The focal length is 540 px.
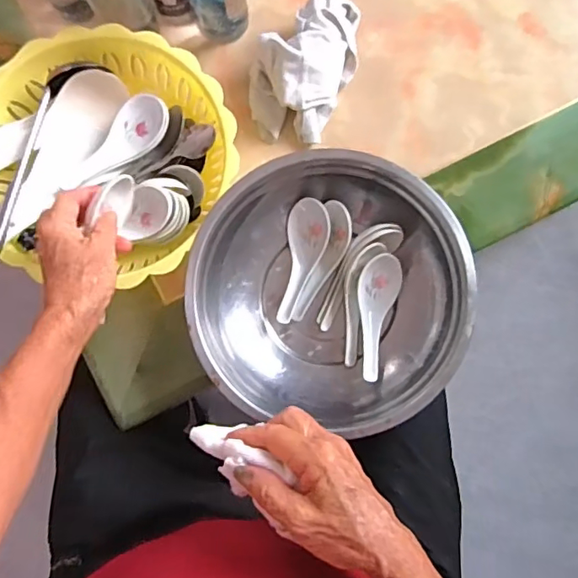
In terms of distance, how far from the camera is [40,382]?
380mm

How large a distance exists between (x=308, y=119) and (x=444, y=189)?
161mm

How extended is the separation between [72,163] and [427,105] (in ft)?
1.203

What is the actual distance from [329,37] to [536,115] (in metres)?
0.239

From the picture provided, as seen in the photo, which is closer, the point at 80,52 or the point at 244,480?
the point at 244,480

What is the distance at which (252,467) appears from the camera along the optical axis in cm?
36.0

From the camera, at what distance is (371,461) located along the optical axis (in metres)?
0.479

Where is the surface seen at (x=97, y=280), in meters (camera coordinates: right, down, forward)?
(-0.140, -0.006, 0.415)

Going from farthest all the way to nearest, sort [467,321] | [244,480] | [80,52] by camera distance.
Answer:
1. [80,52]
2. [467,321]
3. [244,480]

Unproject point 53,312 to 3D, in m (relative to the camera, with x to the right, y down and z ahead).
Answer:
(-0.164, 0.017, 0.397)

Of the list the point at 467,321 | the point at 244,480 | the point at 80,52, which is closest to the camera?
the point at 244,480

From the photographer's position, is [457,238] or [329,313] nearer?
[457,238]

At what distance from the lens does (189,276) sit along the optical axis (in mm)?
504

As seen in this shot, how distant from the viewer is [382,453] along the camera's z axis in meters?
0.487

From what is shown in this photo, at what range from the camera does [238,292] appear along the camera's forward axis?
1.805 ft

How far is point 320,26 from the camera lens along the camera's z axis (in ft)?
1.760

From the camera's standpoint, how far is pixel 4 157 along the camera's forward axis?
1.724 ft

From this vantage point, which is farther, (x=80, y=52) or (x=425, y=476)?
(x=80, y=52)

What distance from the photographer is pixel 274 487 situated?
348 mm

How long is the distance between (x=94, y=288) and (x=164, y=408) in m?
0.213

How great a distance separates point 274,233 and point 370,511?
11.99 inches

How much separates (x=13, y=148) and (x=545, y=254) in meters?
0.876

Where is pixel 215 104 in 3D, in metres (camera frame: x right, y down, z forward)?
(-0.068, -0.176, 0.526)
